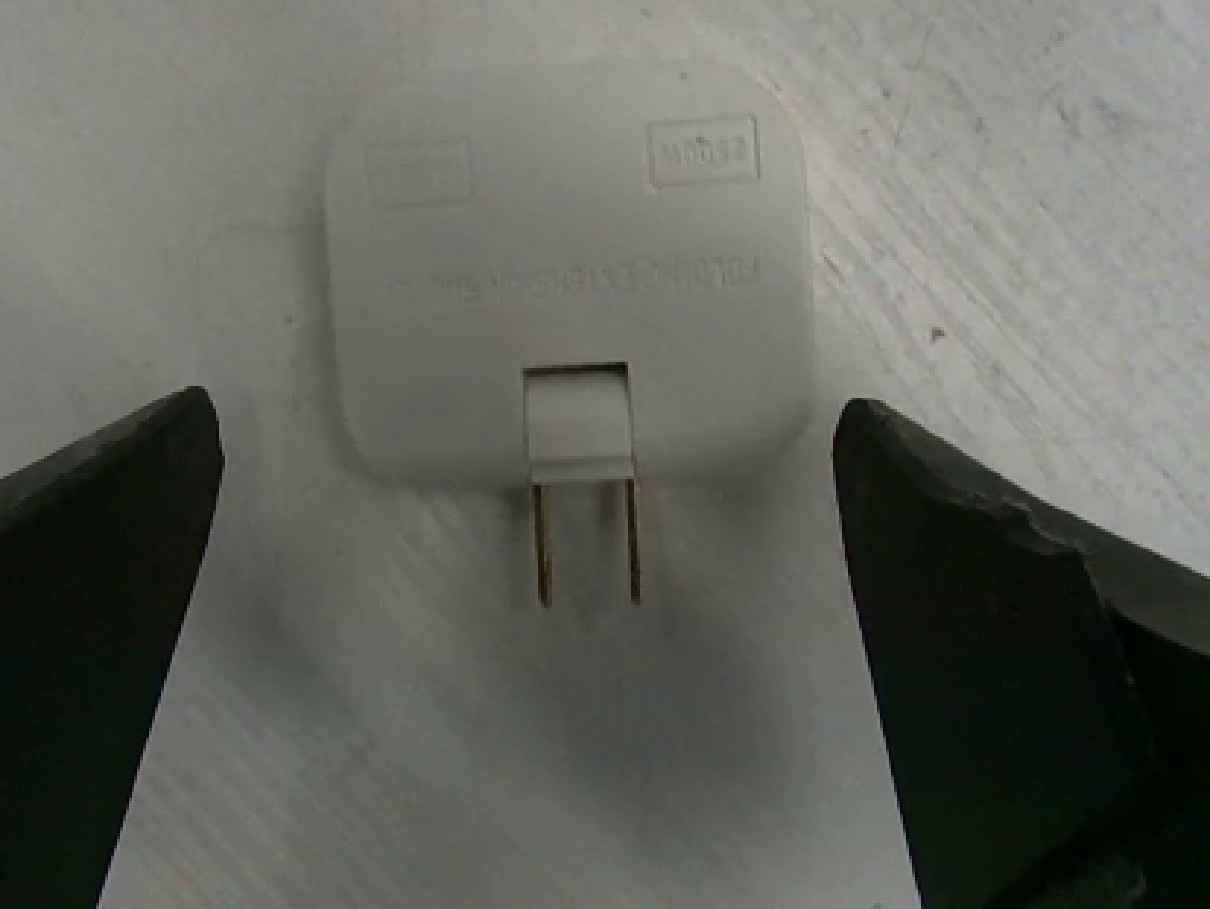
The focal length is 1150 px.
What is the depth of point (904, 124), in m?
0.165
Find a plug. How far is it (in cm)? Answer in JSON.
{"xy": [574, 244], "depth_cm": 15.4}
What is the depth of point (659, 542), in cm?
17.0
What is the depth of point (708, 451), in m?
0.155
